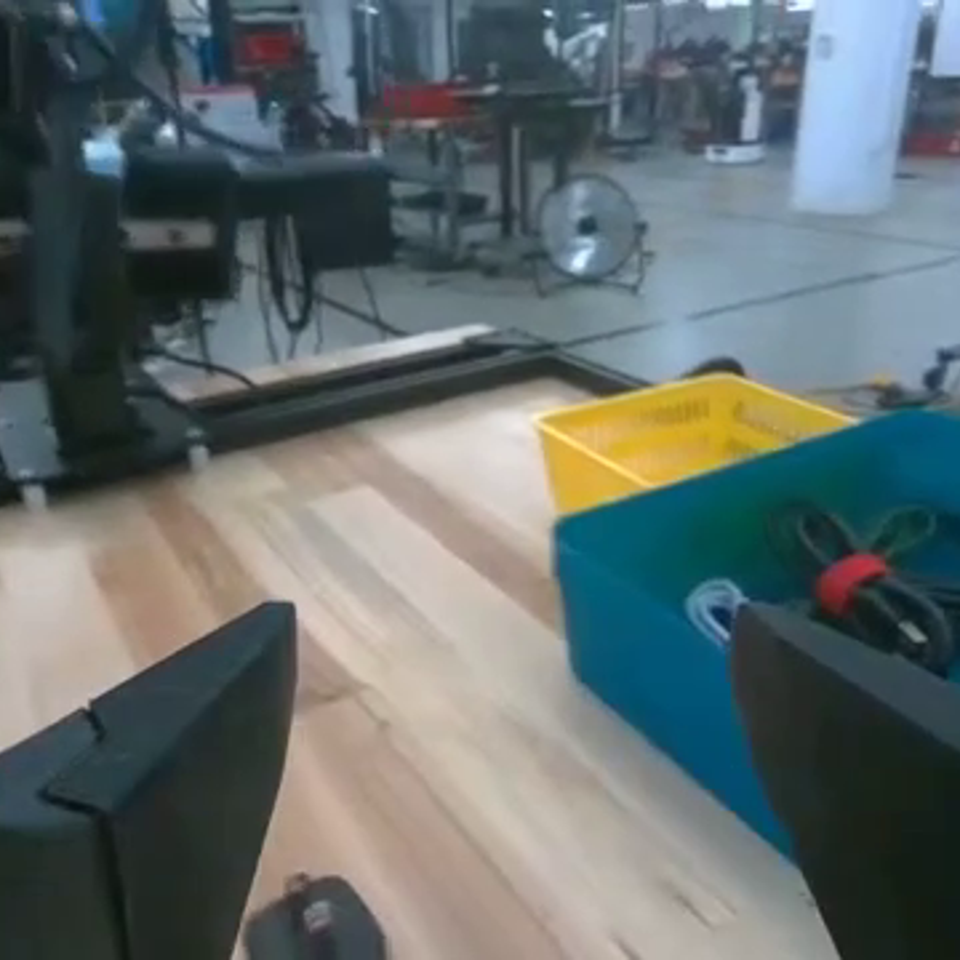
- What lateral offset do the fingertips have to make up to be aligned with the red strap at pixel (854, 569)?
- Right by 168 millimetres.
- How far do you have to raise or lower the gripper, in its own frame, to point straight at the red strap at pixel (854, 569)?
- Down by 108 millimetres.
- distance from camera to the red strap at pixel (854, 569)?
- Roughly 371 millimetres.
